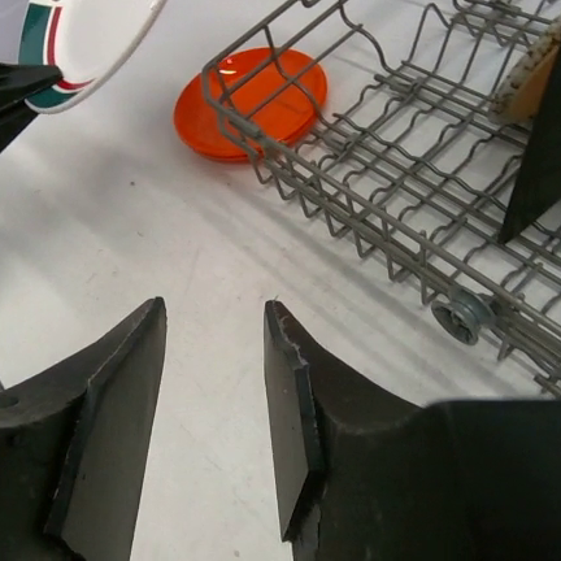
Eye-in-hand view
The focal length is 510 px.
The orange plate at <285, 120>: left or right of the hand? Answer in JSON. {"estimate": "right"}
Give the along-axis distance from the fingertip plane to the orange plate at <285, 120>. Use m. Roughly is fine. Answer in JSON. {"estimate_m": 0.32}
